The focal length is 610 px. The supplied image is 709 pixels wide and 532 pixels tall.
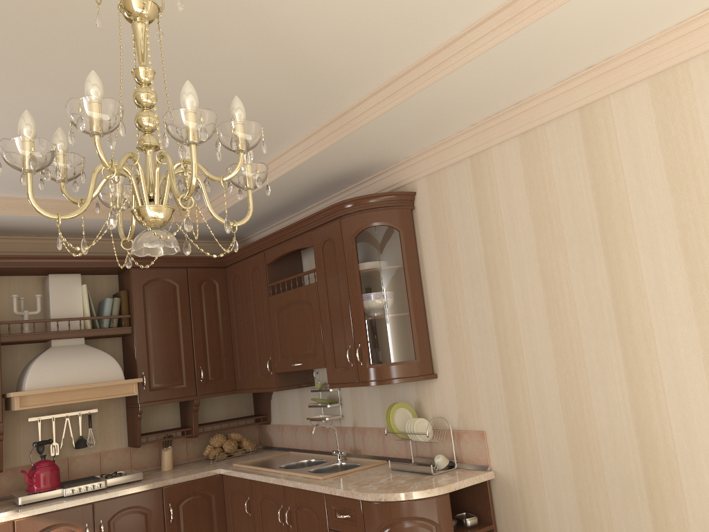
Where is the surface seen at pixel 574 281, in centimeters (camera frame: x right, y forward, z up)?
(94, 262, -7)

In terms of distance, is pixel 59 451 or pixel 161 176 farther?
pixel 59 451

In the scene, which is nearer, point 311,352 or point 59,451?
point 311,352

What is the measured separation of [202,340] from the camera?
444 centimetres

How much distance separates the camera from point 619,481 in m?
2.46

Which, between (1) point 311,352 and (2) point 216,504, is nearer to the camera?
(1) point 311,352

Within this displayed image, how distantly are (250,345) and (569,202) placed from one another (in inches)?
99.1

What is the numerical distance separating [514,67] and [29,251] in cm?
337

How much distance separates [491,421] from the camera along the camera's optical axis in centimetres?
298

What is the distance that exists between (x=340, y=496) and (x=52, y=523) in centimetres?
169

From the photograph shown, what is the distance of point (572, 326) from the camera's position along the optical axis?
8.61 feet

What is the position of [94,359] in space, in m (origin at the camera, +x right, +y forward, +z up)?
(-1.68, 3.96, -0.60)

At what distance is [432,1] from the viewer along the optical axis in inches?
81.9

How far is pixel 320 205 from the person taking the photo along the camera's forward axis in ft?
13.5

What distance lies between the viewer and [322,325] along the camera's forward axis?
3.61m

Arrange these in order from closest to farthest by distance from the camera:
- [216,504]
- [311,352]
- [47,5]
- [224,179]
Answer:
[224,179], [47,5], [311,352], [216,504]

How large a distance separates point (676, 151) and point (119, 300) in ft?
11.4

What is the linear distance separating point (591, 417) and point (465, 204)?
3.85ft

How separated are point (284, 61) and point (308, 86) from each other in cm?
24

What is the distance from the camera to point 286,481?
11.0 feet

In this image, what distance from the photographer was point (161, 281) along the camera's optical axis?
171 inches

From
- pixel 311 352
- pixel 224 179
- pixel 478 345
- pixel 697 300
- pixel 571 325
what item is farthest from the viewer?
pixel 311 352

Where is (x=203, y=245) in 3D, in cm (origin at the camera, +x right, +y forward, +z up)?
(-120, 488, 16)
